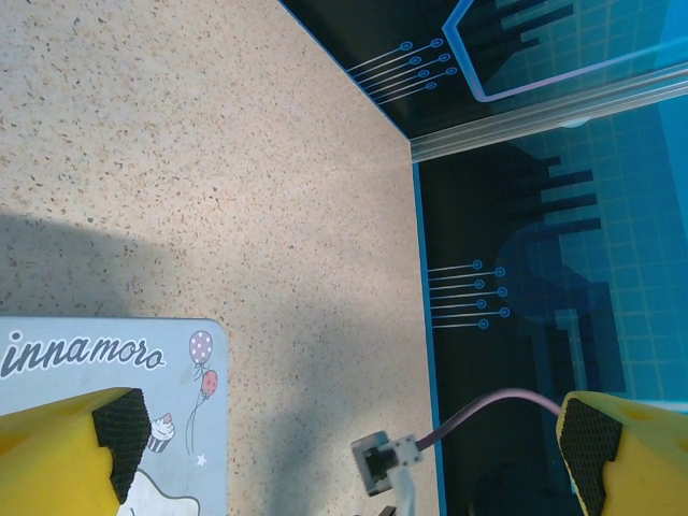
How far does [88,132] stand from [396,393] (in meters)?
0.500

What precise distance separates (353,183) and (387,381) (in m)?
0.279

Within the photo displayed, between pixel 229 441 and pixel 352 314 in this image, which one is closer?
pixel 229 441

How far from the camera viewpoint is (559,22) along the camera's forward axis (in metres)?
0.560

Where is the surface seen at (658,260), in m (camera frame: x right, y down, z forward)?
(0.493, 0.005, 0.649)

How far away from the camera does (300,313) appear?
1.400 ft

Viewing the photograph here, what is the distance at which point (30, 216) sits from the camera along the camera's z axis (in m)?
0.223

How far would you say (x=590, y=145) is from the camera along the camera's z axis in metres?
0.721

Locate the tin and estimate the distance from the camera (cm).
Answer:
[108,355], 17.3 cm

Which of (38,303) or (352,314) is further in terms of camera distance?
(352,314)

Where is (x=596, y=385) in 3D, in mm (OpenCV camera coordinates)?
(405, 205, 665)

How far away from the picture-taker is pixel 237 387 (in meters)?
0.336

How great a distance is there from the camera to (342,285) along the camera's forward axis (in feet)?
1.668

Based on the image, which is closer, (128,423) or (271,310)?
(128,423)

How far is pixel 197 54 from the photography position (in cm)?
34.8

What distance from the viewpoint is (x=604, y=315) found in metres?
0.674

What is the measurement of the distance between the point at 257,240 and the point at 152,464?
22.7 cm

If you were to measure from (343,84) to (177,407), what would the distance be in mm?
511
